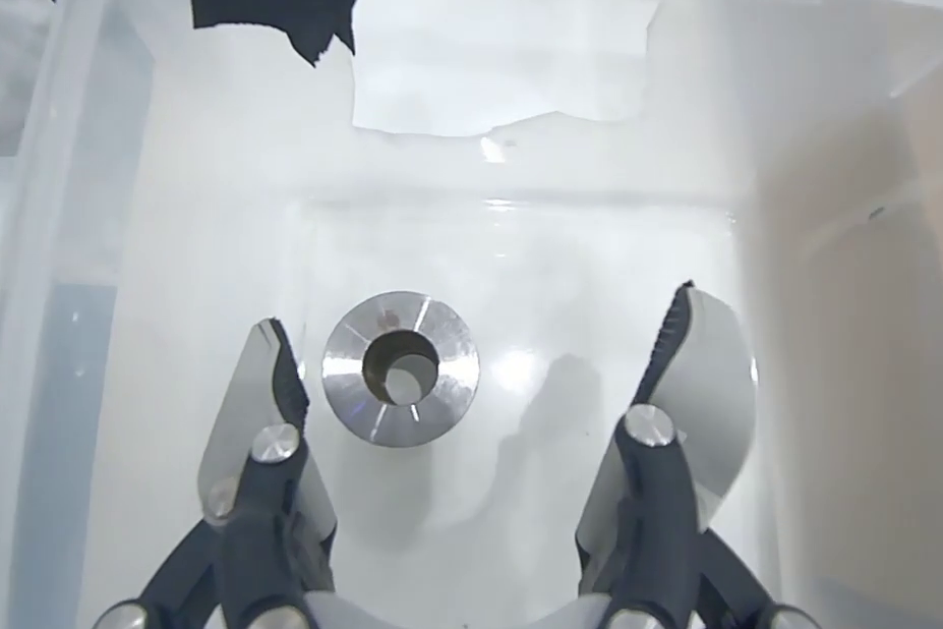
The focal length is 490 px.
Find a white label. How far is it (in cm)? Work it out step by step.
Position in the image: (496, 60)
Endpoints: (354, 52), (646, 52)
Size in pixels = 646 - 354 = 292 px
True size ≈ 6.9 cm
Depth = focal length × true size / size in pixels = 490 × 6.9 / 292 = 11.6 cm
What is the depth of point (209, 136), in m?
0.132
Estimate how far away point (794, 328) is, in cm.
16.1
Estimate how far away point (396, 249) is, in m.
0.177
